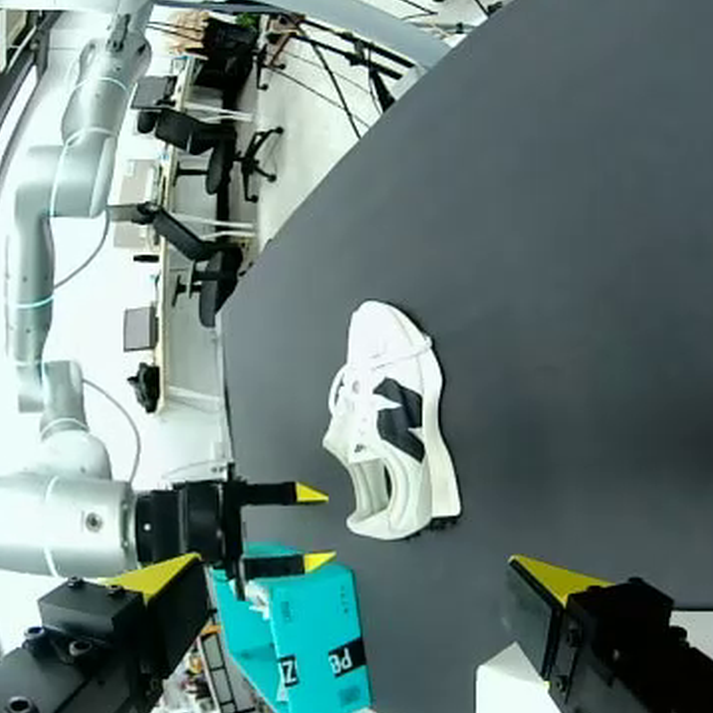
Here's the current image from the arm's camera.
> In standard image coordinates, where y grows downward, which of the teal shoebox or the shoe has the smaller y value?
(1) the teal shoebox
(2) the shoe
2
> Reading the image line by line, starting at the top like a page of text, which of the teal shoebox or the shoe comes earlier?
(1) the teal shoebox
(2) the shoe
2
